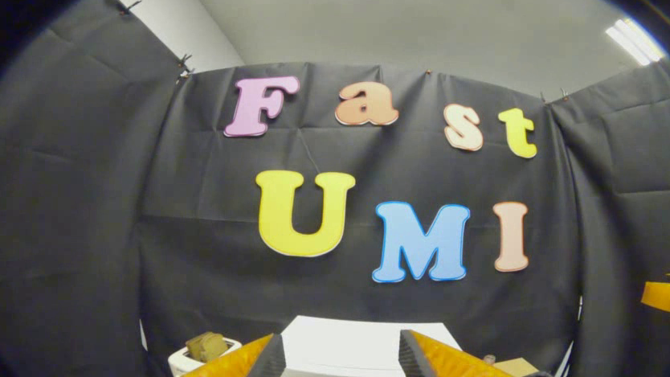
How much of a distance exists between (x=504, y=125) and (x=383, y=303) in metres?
1.094

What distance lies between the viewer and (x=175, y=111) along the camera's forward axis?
993 millimetres

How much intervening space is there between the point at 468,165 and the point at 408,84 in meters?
0.525

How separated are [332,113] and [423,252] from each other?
73.2cm

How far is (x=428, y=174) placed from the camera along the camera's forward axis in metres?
0.959

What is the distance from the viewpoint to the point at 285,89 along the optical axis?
1.098 metres

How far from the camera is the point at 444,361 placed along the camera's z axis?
0.283ft

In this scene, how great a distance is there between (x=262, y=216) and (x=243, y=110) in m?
0.556

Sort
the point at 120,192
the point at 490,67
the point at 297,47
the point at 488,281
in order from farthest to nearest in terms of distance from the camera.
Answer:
the point at 297,47 > the point at 490,67 > the point at 488,281 > the point at 120,192

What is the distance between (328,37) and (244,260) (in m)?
2.590

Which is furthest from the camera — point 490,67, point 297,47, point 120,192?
point 297,47

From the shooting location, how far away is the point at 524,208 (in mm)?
895

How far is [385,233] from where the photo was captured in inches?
34.70

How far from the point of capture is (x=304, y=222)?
35.35 inches

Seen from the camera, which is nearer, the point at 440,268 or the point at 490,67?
the point at 440,268

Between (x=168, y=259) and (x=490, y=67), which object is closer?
(x=168, y=259)

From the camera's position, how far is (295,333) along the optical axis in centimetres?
54.9

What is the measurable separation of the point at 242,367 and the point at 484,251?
3.311 feet

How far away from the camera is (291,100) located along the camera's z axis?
42.70 inches

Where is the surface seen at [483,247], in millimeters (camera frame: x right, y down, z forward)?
(582, 244, 860)

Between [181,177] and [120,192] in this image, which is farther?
[181,177]

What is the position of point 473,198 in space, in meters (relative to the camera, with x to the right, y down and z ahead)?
(0.557, 0.029, 0.928)

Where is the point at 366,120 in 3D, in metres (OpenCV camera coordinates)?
(0.130, -0.323, 1.037)
